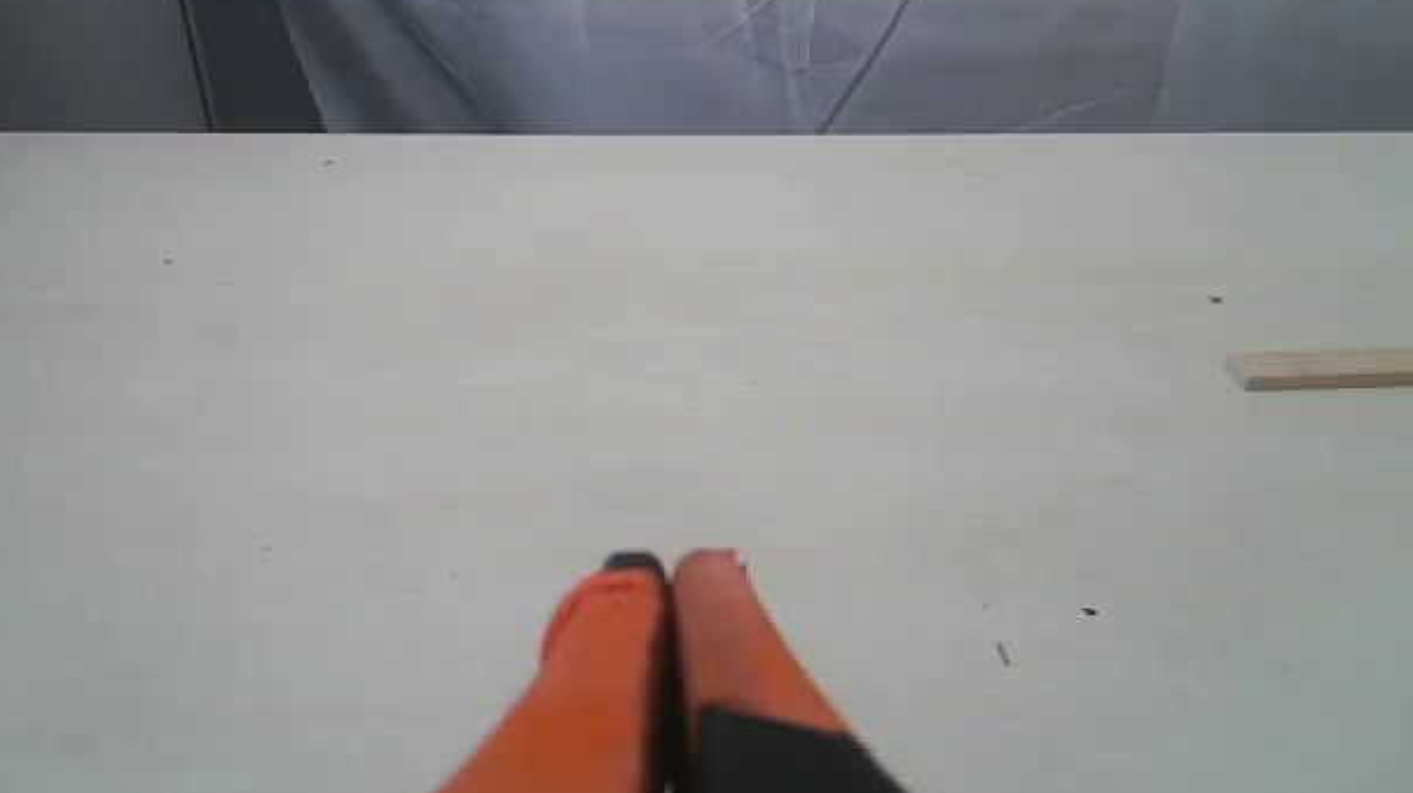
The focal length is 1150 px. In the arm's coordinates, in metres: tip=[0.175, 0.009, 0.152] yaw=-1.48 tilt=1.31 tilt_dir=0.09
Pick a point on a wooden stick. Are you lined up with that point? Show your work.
Wooden stick: at (1320, 373)
Going straight down, the gripper lands: below the image
Error right in the image ≈ 0.267 m
Error up in the image ≈ 0.294 m
Image right, in the arm's axes = (cos(yaw), sin(yaw)) = (cos(-1.48), sin(-1.48)) = (0.091, -0.996)
Image up, in the arm's axes = (-sin(yaw), cos(yaw)) = (0.996, 0.091)
Move = error right · image right + error up · image up = 0.267 · (0.091, -0.996) + 0.294 · (0.996, 0.091) = (0.317, -0.239) m
Goal = tip + move = (0.175, 0.009) + (0.317, -0.239) = (0.492, -0.230) m
Length of the move = √(0.317² + (-0.239)²) = 0.397 m
Lined up (within 0.02 m)? 0.397 ≥ 0.02, so no
